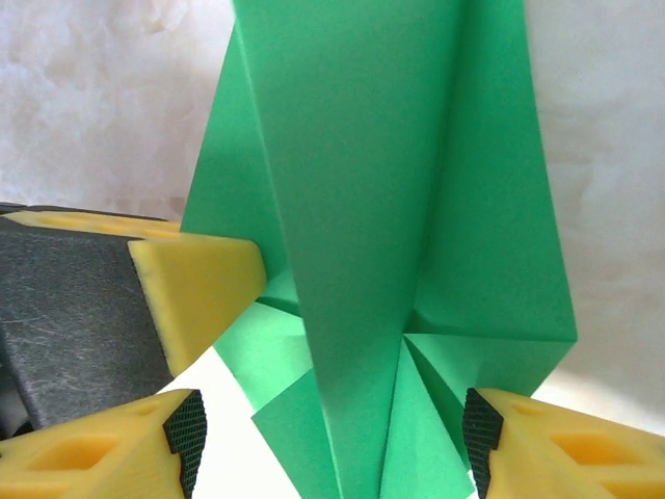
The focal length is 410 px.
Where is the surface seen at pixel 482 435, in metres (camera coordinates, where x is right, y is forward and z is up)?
(0.031, 0.084, -0.037)

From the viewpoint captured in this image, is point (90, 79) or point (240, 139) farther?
point (90, 79)

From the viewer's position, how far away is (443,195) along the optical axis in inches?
4.03

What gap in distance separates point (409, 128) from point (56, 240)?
0.263ft

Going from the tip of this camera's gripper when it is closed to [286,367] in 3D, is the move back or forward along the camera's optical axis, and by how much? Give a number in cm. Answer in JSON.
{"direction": "forward", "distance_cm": 4.2}

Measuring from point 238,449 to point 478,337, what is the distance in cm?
11.9

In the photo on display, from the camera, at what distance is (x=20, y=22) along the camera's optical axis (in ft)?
0.670

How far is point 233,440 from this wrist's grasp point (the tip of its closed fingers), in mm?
98

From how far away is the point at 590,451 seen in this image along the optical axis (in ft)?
0.232

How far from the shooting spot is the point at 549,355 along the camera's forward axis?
98mm

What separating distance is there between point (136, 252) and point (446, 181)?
76mm

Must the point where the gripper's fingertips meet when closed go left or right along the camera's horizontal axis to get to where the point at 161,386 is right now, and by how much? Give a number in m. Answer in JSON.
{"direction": "left", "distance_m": 0.043}

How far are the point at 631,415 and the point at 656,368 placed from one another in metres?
0.013

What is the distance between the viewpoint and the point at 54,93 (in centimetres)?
19.9

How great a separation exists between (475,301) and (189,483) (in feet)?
0.255

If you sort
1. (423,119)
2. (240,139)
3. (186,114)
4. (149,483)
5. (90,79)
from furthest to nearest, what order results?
(90,79)
(186,114)
(240,139)
(423,119)
(149,483)

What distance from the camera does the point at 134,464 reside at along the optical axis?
2.56 inches

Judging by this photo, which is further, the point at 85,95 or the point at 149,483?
the point at 85,95

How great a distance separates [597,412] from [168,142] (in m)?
0.170

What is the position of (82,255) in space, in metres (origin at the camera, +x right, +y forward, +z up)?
(-0.055, 0.090, 0.000)

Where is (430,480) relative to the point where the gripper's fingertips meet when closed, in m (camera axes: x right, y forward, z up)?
(0.026, 0.017, -0.026)

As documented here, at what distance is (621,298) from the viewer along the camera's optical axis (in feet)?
0.319

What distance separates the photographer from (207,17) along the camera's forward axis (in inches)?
5.75

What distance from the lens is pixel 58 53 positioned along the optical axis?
0.192m

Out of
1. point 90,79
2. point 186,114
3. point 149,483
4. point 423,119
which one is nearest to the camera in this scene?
point 149,483

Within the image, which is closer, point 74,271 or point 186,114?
point 74,271

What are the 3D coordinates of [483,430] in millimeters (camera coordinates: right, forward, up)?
(31, 83, -36)
